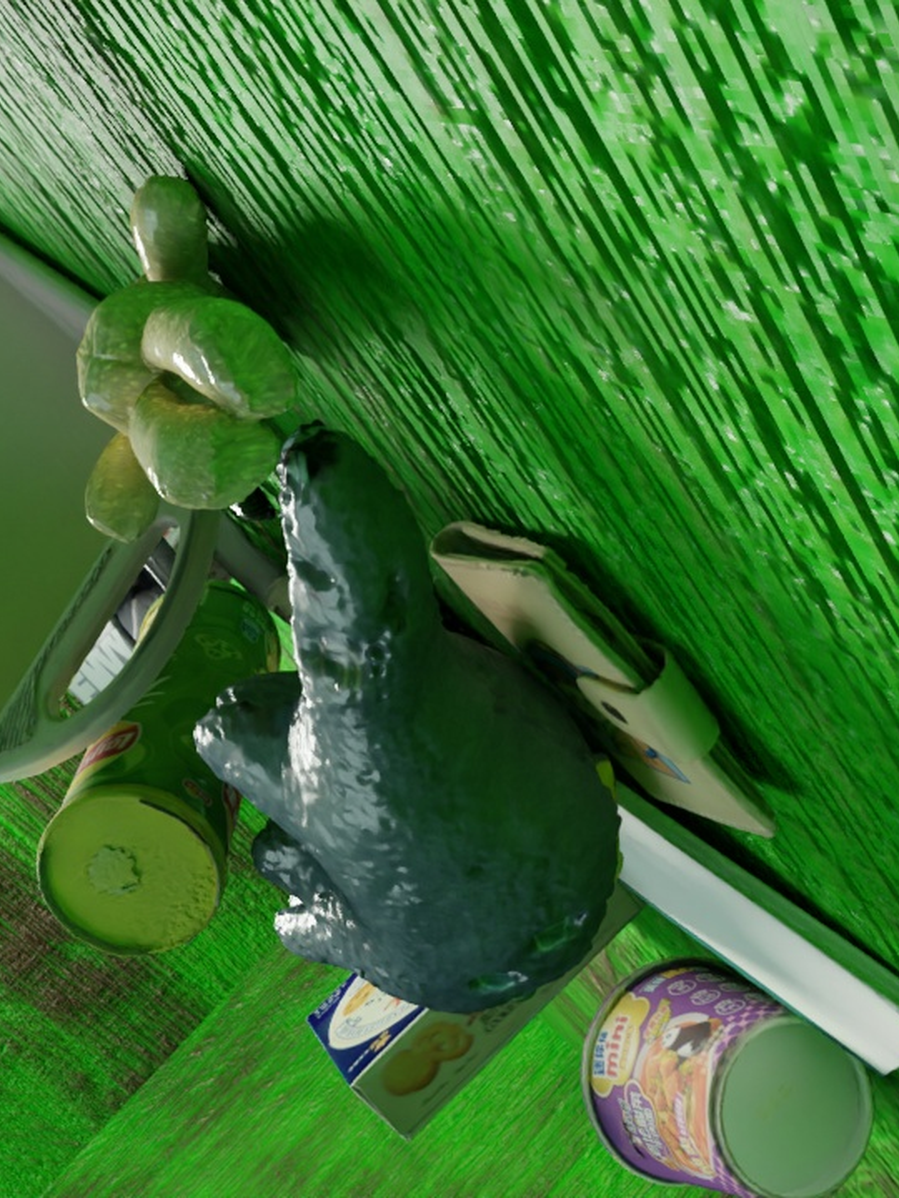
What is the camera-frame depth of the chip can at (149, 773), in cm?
66.1
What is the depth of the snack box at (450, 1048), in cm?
87.5
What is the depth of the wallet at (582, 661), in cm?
46.1
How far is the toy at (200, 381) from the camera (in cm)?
43.1
